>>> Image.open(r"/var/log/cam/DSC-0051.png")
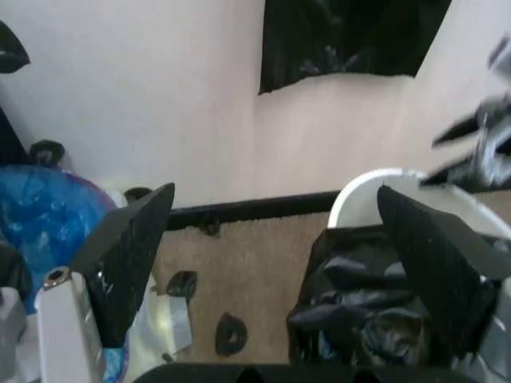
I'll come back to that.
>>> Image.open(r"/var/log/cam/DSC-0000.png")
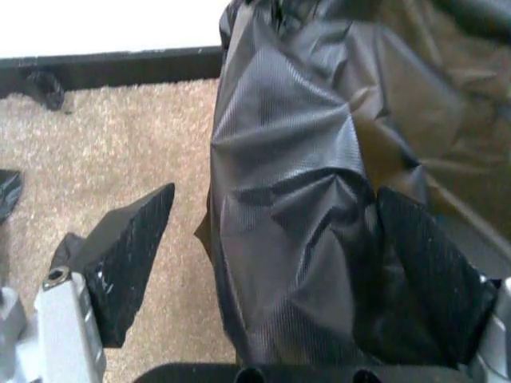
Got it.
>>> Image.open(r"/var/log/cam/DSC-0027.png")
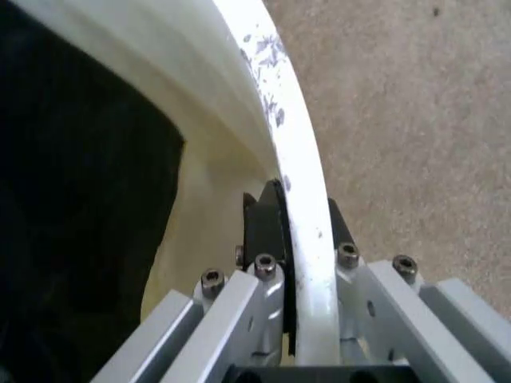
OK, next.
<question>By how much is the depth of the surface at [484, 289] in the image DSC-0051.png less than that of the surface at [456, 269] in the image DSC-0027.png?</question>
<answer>24.6 centimetres</answer>
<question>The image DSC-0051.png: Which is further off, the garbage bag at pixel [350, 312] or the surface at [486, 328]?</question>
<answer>the garbage bag at pixel [350, 312]</answer>
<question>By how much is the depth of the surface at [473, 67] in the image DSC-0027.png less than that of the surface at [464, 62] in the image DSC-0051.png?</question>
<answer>18.7 centimetres</answer>
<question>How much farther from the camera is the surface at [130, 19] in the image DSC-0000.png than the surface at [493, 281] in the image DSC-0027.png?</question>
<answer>4.6 centimetres</answer>
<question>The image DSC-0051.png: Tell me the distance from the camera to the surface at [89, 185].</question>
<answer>43.6 centimetres</answer>
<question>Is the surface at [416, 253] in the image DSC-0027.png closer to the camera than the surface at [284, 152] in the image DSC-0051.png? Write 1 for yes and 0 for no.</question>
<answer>1</answer>
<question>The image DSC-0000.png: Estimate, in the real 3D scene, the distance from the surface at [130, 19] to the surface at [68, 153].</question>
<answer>17.2 centimetres</answer>
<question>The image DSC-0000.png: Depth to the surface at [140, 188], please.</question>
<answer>38.0 centimetres</answer>
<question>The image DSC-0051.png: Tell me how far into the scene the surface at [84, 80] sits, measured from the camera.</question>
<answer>41.5 centimetres</answer>
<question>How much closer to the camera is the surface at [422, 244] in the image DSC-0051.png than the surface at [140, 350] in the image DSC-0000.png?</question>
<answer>23.1 centimetres</answer>
